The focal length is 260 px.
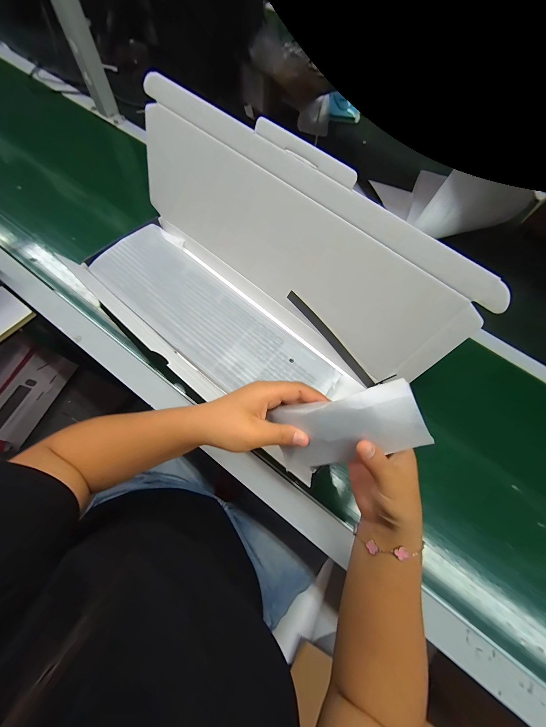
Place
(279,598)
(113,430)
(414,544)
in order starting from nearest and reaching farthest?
(414,544), (113,430), (279,598)

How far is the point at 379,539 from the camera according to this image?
0.244 meters

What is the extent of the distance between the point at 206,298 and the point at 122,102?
25.10 inches

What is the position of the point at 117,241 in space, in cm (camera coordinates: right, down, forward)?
(-27.5, -21.6, 45.4)

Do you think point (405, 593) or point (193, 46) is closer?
point (405, 593)

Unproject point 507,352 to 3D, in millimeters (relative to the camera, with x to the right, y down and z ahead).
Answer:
(664, -30, 727)

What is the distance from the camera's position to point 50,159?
2.596 ft

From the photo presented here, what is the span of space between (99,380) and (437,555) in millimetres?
1078

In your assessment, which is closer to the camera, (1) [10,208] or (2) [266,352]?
(2) [266,352]

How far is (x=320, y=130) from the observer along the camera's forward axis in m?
0.669

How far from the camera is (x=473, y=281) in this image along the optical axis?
0.894ft

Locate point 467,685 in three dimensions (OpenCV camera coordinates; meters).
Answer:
(0.417, 0.692, 0.550)

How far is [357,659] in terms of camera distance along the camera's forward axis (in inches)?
9.63

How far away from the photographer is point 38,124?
74.2 centimetres

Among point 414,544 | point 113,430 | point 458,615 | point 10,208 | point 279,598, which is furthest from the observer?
point 10,208

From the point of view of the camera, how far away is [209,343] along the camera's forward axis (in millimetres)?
418

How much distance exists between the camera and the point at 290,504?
35.0cm

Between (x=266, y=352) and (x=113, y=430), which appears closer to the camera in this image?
(x=113, y=430)

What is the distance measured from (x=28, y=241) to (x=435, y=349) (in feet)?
2.311

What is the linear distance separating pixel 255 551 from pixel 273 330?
384mm

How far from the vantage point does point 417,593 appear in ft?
0.796

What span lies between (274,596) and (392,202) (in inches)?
31.89

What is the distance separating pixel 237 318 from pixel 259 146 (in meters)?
0.232
